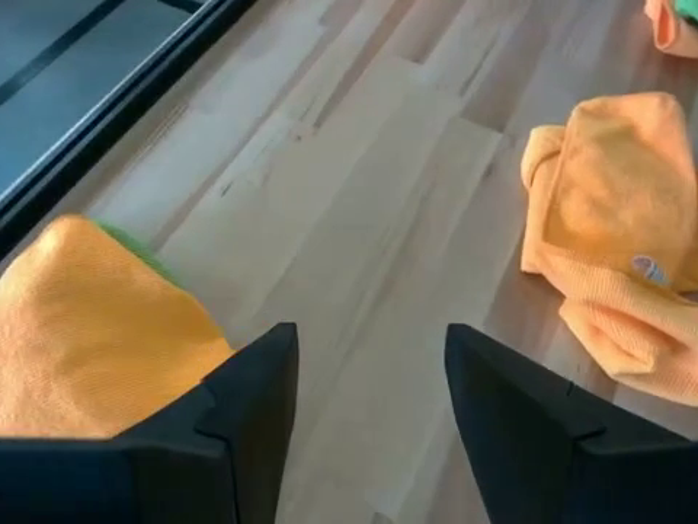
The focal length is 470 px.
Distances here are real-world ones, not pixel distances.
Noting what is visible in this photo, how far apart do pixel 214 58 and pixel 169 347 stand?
0.288 metres

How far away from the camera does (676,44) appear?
415 millimetres

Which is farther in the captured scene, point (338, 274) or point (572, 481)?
point (338, 274)

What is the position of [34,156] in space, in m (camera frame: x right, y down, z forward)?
(-1.013, -0.339, 1.473)

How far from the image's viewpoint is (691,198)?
32.8 centimetres

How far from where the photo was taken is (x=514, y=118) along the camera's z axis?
40.0 centimetres

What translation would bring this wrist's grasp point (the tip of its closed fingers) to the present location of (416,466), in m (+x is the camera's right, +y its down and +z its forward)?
(0.032, 0.098, 0.162)

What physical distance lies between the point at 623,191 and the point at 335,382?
23.6cm

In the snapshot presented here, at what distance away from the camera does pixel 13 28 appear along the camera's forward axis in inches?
69.86

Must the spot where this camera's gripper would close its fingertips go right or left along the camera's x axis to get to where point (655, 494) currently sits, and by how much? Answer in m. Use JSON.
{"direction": "right", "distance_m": 0.024}

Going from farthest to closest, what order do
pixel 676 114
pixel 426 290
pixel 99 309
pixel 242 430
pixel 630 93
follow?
1. pixel 630 93
2. pixel 676 114
3. pixel 426 290
4. pixel 99 309
5. pixel 242 430

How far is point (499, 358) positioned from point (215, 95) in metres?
0.389

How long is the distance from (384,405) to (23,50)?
2082mm

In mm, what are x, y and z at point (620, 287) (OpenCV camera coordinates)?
(159, 15, 280)

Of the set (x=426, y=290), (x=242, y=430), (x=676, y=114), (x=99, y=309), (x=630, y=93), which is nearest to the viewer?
(x=242, y=430)

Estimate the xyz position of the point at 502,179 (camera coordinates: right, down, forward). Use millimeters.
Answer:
(119, -64, 369)

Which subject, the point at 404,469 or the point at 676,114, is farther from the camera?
the point at 676,114

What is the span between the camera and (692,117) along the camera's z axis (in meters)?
0.402

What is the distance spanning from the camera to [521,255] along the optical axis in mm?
338

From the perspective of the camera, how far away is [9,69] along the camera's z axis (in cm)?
166.6

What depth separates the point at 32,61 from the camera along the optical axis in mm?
1683

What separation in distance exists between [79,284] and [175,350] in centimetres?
6.4

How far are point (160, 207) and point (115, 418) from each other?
0.173 metres

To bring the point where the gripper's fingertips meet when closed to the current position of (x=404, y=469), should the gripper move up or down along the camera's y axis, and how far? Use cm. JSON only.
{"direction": "down", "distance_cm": 9.9}

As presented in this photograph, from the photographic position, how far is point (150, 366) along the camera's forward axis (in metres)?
0.252

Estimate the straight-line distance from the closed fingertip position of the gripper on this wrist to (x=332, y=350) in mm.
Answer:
198

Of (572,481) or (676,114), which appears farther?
(676,114)
